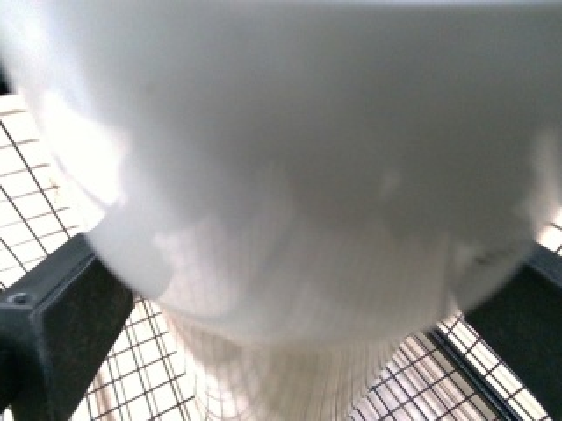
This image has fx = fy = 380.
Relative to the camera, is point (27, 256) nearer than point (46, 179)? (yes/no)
Yes.

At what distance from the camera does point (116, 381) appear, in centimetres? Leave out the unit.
19.3

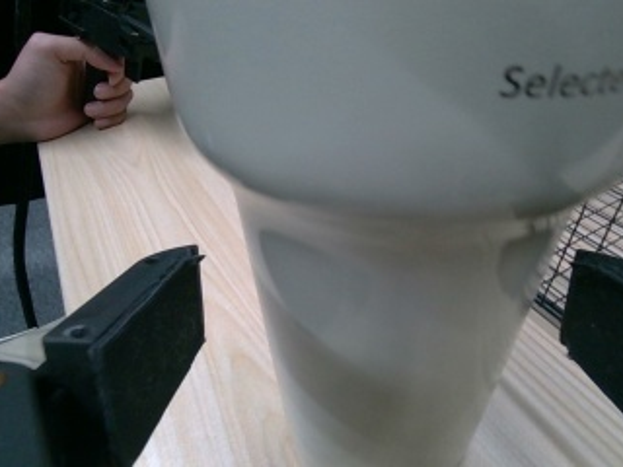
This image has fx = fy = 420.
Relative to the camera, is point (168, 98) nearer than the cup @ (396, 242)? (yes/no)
No.

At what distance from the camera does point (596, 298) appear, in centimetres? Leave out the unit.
7.9

